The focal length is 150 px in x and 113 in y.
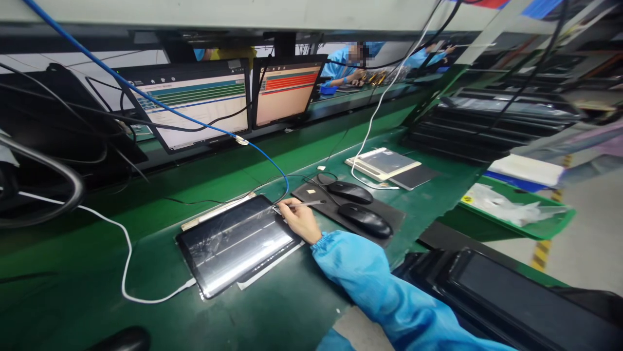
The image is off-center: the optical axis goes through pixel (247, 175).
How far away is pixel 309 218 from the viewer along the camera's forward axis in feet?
1.015

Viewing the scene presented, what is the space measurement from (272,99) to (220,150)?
1.151 feet

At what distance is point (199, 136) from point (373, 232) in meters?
0.648

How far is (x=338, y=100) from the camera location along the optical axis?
1709 millimetres

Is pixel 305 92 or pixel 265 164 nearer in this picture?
pixel 265 164

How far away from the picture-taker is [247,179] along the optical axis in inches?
20.60

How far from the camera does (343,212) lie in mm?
378

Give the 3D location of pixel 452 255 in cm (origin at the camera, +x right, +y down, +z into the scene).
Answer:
(57.6, 29.8, 43.1)

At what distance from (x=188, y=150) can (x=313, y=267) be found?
0.615m

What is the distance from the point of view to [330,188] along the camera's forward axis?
1.443ft

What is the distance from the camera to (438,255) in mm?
454

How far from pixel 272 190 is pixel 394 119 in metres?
0.985

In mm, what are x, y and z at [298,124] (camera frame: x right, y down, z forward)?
(275, -369, 841)

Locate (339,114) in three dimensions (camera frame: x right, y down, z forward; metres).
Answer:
(0.573, -0.509, 0.961)

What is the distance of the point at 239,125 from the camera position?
2.078 ft

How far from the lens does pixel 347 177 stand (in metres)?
0.506

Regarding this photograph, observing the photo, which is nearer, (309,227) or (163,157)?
(309,227)

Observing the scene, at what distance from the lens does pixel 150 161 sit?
567mm

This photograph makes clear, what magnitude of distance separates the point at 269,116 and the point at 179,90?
0.398 m

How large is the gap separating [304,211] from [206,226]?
9.45 inches

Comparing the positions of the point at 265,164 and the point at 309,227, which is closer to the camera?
the point at 309,227

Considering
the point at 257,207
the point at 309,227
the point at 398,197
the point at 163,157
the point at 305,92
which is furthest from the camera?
the point at 305,92

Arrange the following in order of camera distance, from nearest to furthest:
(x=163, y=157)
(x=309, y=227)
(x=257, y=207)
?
(x=309, y=227)
(x=257, y=207)
(x=163, y=157)
